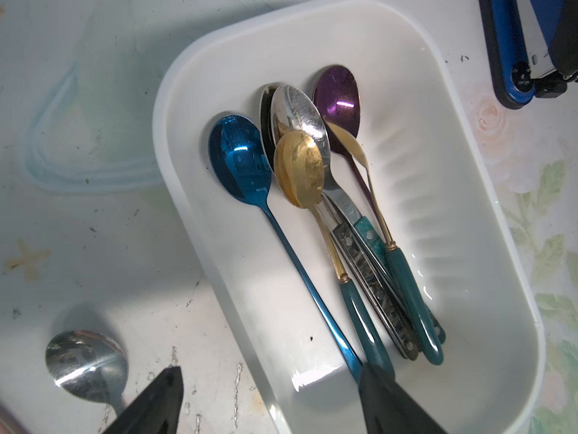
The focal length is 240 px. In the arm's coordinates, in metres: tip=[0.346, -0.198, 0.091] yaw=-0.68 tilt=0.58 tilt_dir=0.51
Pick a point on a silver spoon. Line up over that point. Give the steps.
Silver spoon: pixel (84, 357)
Spot straight below the gripper: (246, 310)
Error right in the image: about -0.091 m
Error up in the image: about -0.013 m
Image right, in the arm's axes = (cos(yaw), sin(yaw)) = (cos(-0.68), sin(-0.68)) = (0.778, -0.629)
Image up, in the arm's axes = (-sin(yaw), cos(yaw)) = (0.629, 0.778)
Move = error right * image right + error up * image up = -0.091 * (0.778, -0.629) + (-0.013) * (0.629, 0.778) = (-0.079, 0.047) m
Target = tip + move = (0.346, -0.198) + (-0.079, 0.047) = (0.267, -0.151) m
Distance to move = sqrt((-0.079)^2 + 0.047^2) = 0.092 m
Lined up already (within 0.02 m)? 0.092 >= 0.02, so no
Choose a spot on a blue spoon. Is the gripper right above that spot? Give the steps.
Blue spoon: pixel (236, 154)
Spot straight below the gripper: (246, 310)
Error right in the image: about -0.010 m
Error up in the image: about 0.096 m
Image right, in the arm's axes = (cos(yaw), sin(yaw)) = (cos(-0.68), sin(-0.68)) = (0.778, -0.629)
Image up, in the arm's axes = (-sin(yaw), cos(yaw)) = (0.629, 0.778)
Move = error right * image right + error up * image up = -0.010 * (0.778, -0.629) + 0.096 * (0.629, 0.778) = (0.053, 0.081) m
Target = tip + move = (0.346, -0.198) + (0.053, 0.081) = (0.399, -0.117) m
Distance to move = sqrt(0.053^2 + 0.081^2) = 0.097 m
Lined up (within 0.02 m)? 0.097 >= 0.02, so no
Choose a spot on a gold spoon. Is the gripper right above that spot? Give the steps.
Gold spoon: pixel (298, 166)
Spot straight below the gripper: (246, 310)
Error right in the image: about 0.028 m
Error up in the image: about 0.089 m
Image right, in the arm's axes = (cos(yaw), sin(yaw)) = (cos(-0.68), sin(-0.68)) = (0.778, -0.629)
Image up, in the arm's axes = (-sin(yaw), cos(yaw)) = (0.629, 0.778)
Move = error right * image right + error up * image up = 0.028 * (0.778, -0.629) + 0.089 * (0.629, 0.778) = (0.078, 0.052) m
Target = tip + move = (0.346, -0.198) + (0.078, 0.052) = (0.424, -0.146) m
Distance to move = sqrt(0.078^2 + 0.052^2) = 0.094 m
Lined up (within 0.02 m)? 0.094 >= 0.02, so no
